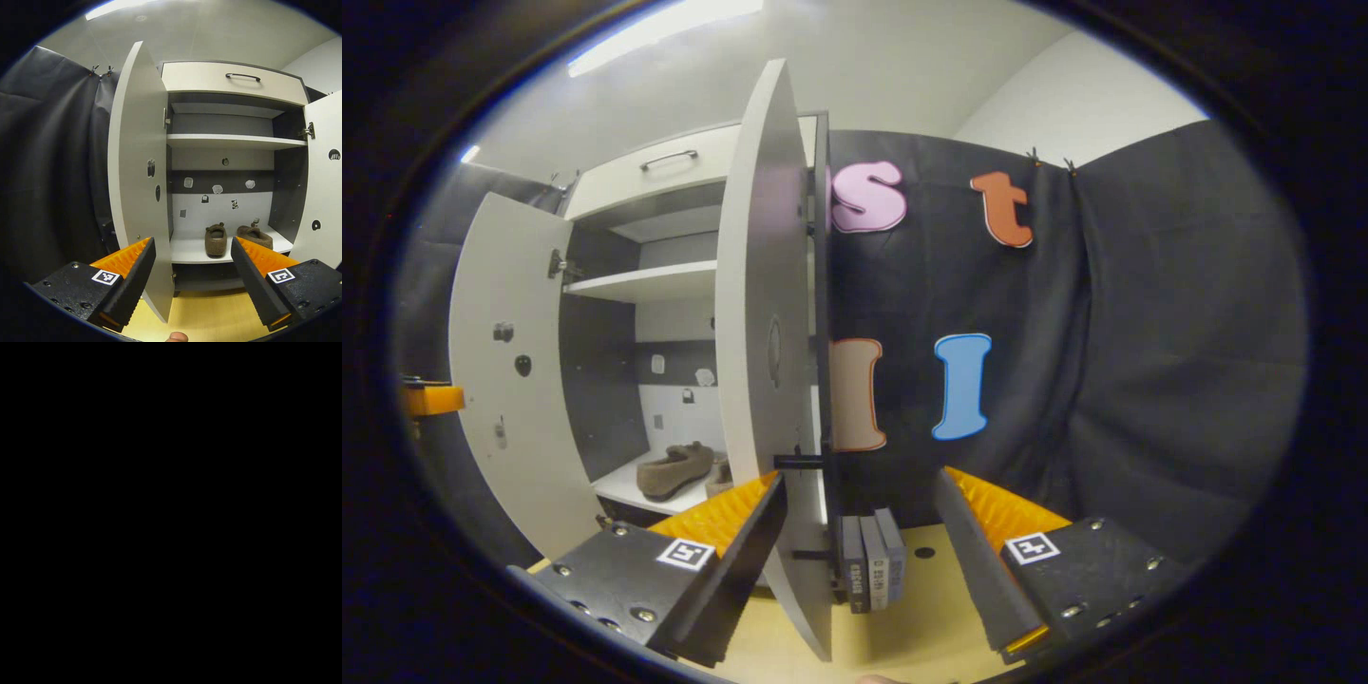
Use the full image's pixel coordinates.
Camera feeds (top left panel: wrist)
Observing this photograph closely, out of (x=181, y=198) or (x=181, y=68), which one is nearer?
(x=181, y=68)

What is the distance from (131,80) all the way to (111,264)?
8.60 inches

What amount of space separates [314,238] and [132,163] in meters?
0.537

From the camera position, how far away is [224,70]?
0.357m

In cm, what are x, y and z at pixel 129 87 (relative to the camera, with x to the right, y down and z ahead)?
(-5.6, -11.8, 16.0)

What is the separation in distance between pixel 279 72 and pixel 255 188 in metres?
0.593

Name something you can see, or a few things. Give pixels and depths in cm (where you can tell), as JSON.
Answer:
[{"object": "shoe cabinet", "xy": [234, 83], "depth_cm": 35.5}, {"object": "wooden floor", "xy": [202, 319]}]

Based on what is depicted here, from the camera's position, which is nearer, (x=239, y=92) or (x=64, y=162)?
(x=239, y=92)

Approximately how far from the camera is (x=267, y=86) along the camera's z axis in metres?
0.337

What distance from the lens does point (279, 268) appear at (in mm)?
60

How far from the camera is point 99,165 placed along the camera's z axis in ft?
2.359

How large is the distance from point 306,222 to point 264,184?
1.084 ft

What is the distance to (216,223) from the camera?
66.4 cm

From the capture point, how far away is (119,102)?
15.3 cm

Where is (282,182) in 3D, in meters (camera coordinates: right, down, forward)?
(0.474, 0.054, 0.522)

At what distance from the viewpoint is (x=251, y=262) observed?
7.8 cm

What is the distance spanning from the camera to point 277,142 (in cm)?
38.1

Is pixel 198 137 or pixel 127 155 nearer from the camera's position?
pixel 127 155
